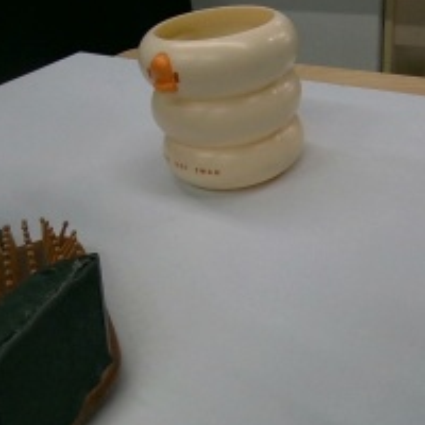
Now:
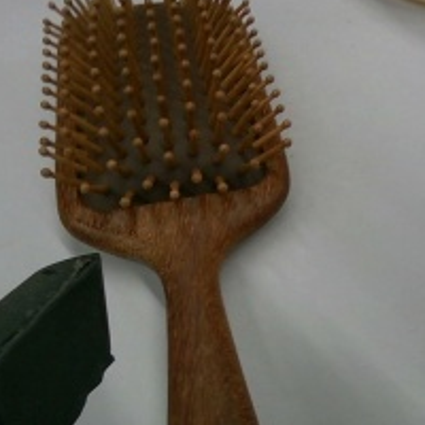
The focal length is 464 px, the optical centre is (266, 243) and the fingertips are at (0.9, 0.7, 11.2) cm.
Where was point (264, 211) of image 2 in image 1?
[101, 389]
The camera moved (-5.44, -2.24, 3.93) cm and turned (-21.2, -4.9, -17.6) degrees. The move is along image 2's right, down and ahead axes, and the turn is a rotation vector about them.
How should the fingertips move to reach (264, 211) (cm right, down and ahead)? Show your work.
Same point in image 1: (101, 389)
Lens distortion: small
Corrected for the turn = (101, 389) rotated by (21.2, 4.9, 17.6) degrees = (139, 166)
Parallax in x = 139 − 264 = -125 px
Pixels from centre = 139 − 266 = -127 px
Depth = (focal length × move right − pixels from centre × move ahead) / parallax = (464 × (-5.44) − (-127) × 3.93) / (-125) = (-2524.16 − (-499.11)) / (-125) = -2025.05 / (-125) = 16.2 cm
Right of the camera = (x − centre x) × depth / focal length = (264 − 266) × 16.2 / 464 = -0.1 cm
Down from the camera = (y − centre y) × depth / focal length = (211 − 243) × 16.2 / 464 = -1.1 cm
Offset = (right, down, depth) − fingertips = (-0.1, -1.1, 16.2) − (0.9, 0.7, 11.2) = (-1.0, -1.8, 5.0) cm
Between the fingers? no
